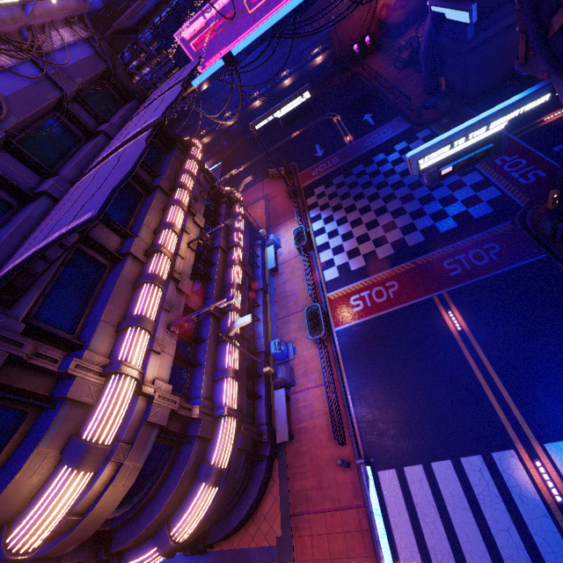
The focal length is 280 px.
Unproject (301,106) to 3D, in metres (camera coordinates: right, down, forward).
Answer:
(1.49, -13.20, 21.17)

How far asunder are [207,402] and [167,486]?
9.22 ft

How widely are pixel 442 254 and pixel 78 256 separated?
1688 centimetres

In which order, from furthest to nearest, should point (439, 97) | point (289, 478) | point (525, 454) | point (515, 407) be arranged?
point (439, 97) > point (289, 478) > point (515, 407) > point (525, 454)

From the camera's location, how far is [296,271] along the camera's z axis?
20438mm

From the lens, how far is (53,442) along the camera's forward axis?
6.73 meters

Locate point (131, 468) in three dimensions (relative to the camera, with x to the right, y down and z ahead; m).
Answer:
(-4.37, 5.44, 8.20)

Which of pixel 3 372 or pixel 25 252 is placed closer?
pixel 25 252

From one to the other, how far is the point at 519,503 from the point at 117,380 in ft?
42.6

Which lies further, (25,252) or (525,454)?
(525,454)

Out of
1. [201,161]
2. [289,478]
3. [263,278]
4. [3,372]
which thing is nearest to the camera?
[3,372]

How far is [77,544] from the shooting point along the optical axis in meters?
7.96

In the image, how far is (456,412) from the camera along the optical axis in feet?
36.9

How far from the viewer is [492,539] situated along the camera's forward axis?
8.94 metres

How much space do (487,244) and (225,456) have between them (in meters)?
15.7

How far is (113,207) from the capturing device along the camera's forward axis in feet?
39.1

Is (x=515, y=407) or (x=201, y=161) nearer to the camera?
(x=515, y=407)

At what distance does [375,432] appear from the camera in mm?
12281

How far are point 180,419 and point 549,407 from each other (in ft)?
43.1

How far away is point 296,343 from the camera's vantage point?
1683 centimetres

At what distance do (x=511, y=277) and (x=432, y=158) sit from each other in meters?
7.32

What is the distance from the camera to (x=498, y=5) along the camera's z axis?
18125 mm

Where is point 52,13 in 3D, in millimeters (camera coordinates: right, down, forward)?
(-8738, -10214, 10734)
